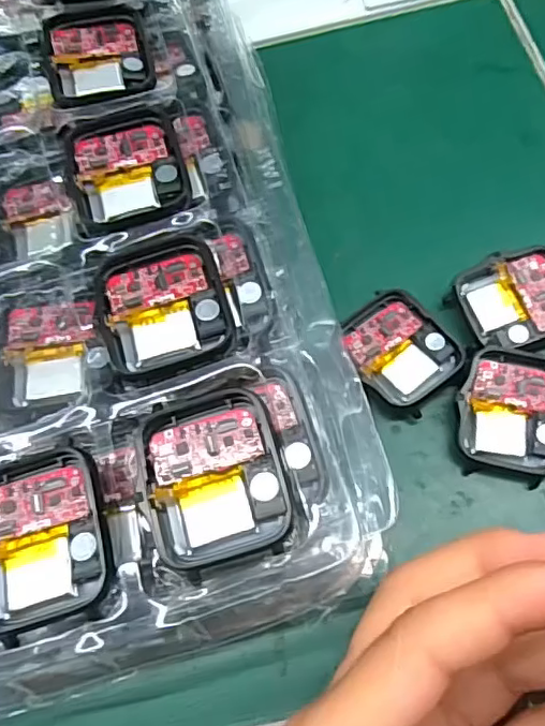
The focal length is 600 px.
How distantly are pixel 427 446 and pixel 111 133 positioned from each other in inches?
6.26

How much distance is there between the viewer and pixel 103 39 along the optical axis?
0.227 metres

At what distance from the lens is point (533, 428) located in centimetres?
21.3

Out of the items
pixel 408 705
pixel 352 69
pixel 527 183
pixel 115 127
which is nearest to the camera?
pixel 408 705

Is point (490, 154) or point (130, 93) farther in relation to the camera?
point (490, 154)

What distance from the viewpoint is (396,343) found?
0.760 ft

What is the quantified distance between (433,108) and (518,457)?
168 mm

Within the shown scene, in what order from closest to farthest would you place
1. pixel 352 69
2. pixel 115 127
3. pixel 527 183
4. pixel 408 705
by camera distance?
pixel 408 705 < pixel 115 127 < pixel 527 183 < pixel 352 69

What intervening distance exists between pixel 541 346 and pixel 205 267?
12.9cm

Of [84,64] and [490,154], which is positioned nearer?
[84,64]

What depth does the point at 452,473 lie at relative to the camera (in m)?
0.217

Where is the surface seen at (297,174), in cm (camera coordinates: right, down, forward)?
(1.2, -8.7, 27.8)

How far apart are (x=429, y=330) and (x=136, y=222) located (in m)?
0.116

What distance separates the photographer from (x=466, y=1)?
310 mm

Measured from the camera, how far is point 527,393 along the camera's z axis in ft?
0.706

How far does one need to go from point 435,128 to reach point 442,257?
69 millimetres

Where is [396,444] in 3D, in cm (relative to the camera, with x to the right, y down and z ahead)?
(4.6, 3.1, 22.3)

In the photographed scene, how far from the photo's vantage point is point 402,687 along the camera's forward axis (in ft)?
0.443

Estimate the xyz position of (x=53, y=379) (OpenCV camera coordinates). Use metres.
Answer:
(-0.069, 0.005, 0.188)

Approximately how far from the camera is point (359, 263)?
0.255 metres

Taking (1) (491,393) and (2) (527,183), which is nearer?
(1) (491,393)

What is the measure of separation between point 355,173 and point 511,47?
0.341 feet

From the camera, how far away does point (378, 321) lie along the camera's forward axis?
23.6 cm
